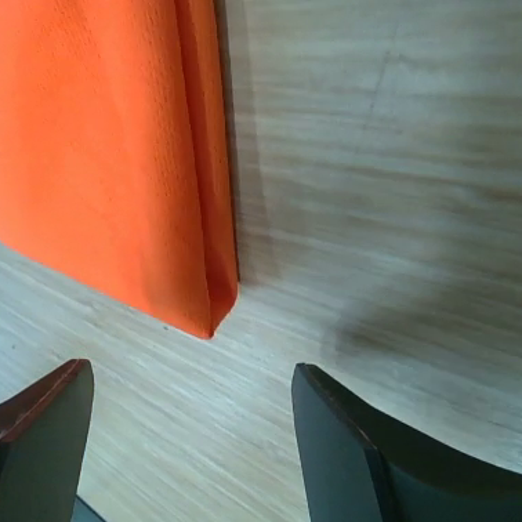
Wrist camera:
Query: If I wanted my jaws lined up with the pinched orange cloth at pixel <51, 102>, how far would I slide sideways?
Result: The left/right gap between the gripper fingers and the pinched orange cloth at pixel <51, 102> measures 1.5 in left.
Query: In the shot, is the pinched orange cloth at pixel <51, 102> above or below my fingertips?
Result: In the shot, the pinched orange cloth at pixel <51, 102> is above the fingertips.
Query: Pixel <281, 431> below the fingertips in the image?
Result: Yes.
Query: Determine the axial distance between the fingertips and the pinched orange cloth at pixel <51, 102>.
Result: The pinched orange cloth at pixel <51, 102> lies ahead of the gripper tips, along the gripper axis, by 2.1 in.
